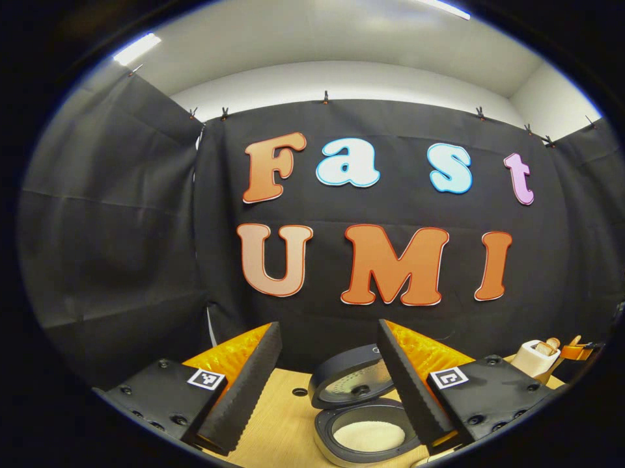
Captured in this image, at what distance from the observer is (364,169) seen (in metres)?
0.68

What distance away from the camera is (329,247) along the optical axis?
0.69m

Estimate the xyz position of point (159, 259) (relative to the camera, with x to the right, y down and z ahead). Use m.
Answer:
(-0.582, 0.104, 0.625)

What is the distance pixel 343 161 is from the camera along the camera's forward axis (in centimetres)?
70.3

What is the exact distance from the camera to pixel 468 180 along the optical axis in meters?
0.59

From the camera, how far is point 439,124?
0.63m

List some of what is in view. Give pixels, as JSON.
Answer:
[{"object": "rice cooker", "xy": [364, 432]}, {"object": "toaster", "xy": [534, 356]}]

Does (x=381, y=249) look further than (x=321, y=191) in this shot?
No

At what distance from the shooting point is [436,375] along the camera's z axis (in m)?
0.06

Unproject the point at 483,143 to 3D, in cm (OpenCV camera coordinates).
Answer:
(72.4, -45.2, 58.1)

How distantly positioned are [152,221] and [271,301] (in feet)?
1.92

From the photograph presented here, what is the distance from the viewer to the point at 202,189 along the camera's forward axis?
2.743 ft

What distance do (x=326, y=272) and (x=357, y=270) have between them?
10.4 centimetres

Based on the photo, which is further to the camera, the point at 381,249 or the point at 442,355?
the point at 381,249

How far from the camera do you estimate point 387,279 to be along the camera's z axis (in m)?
0.63

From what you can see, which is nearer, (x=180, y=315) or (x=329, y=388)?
(x=329, y=388)

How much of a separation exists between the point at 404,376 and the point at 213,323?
990mm

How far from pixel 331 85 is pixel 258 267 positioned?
1.00 meters
